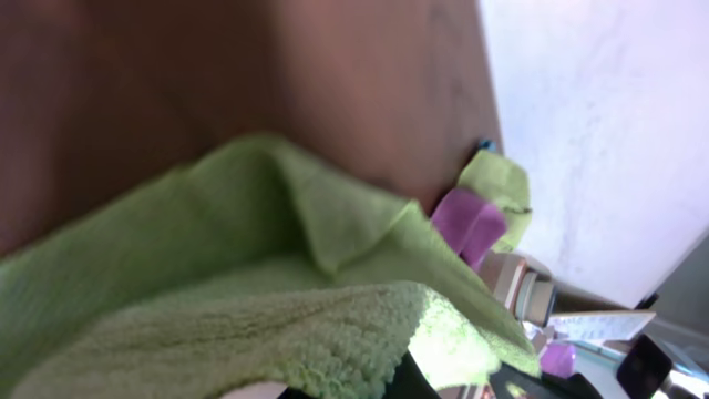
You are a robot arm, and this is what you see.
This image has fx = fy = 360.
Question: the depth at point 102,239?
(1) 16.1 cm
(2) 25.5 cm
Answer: (1)

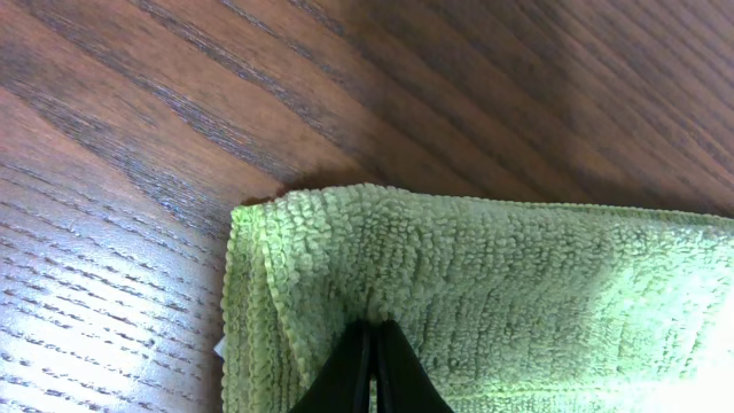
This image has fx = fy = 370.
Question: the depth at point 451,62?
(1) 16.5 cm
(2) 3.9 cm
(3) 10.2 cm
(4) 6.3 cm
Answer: (3)

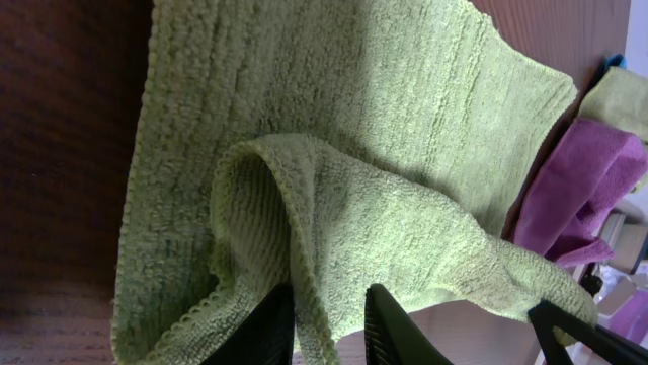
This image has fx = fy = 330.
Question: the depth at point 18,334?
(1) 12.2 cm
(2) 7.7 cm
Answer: (2)

